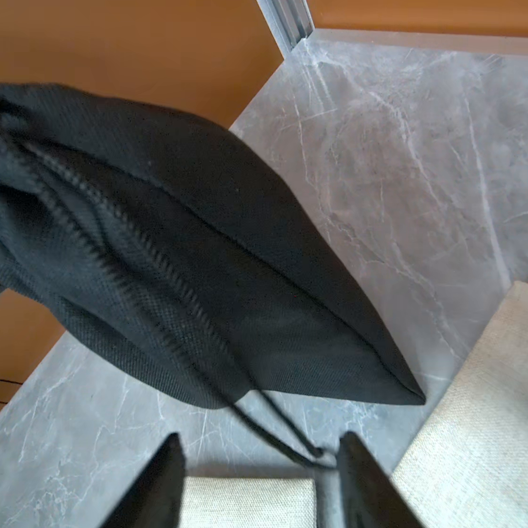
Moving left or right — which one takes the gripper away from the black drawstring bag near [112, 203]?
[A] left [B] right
B

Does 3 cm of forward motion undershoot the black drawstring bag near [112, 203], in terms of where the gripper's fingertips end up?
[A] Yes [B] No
B

